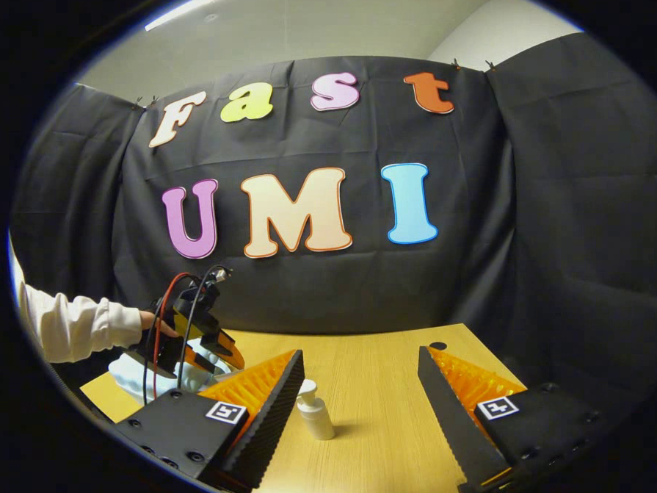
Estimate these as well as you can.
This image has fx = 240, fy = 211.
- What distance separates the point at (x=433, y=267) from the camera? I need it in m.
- 0.735 meters
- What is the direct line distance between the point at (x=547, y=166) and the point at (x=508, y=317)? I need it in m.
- 0.714 meters
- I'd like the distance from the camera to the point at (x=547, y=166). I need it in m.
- 0.479 meters
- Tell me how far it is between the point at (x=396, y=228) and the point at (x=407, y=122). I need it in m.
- 0.492 meters
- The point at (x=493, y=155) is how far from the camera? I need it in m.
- 0.673 meters
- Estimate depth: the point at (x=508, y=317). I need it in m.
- 0.727 meters
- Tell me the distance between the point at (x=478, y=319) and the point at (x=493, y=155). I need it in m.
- 0.755 meters
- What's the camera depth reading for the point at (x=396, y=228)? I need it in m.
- 0.748 meters
